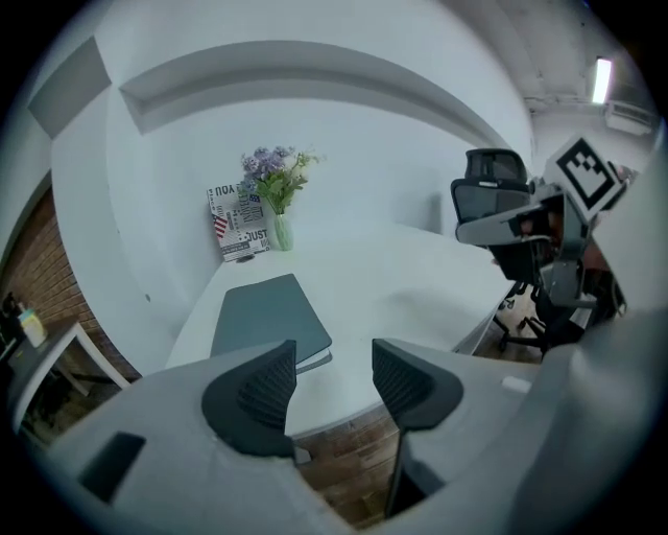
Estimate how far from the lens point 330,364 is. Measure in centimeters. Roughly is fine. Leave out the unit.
16
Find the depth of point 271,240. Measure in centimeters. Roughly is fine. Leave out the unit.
56
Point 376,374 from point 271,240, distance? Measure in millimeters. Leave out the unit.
562
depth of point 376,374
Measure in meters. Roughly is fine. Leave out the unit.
0.09
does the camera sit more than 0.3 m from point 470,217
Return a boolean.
True
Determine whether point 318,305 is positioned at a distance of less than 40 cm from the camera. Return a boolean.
True
